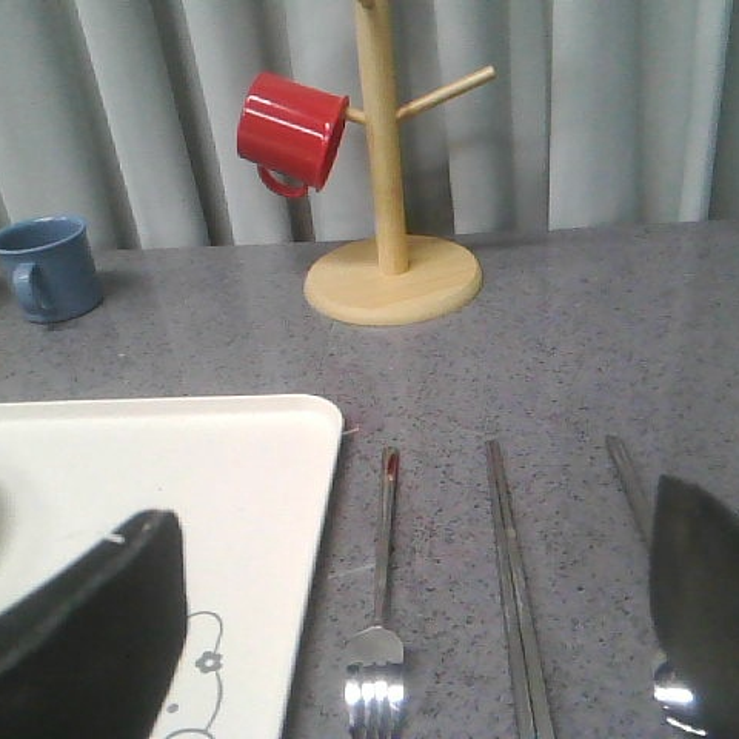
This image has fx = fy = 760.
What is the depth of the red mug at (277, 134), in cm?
54.4
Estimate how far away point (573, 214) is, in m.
0.71
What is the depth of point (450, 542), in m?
0.39
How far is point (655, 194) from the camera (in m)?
0.71
